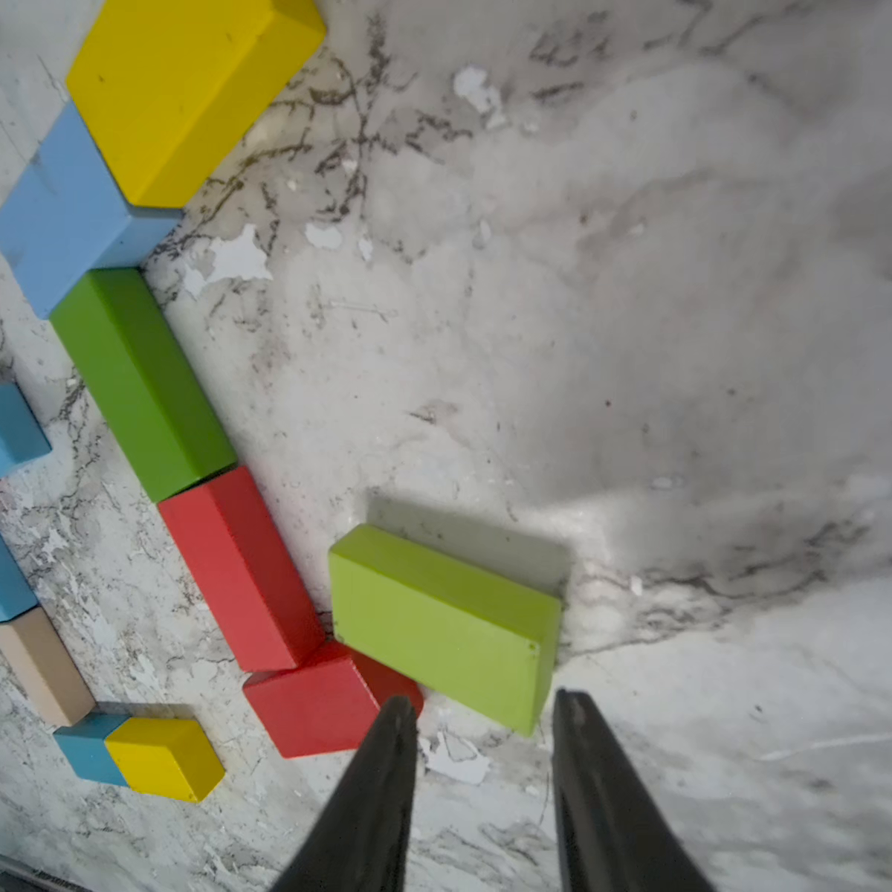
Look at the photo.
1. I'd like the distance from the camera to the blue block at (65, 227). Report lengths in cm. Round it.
13 cm
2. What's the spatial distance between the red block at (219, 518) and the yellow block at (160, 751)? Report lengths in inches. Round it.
6 in
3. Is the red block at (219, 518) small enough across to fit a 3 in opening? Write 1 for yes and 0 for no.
1
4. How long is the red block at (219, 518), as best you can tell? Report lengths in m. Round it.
0.06 m
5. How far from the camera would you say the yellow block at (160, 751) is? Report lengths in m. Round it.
0.22 m
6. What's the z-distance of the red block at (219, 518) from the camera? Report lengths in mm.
147 mm
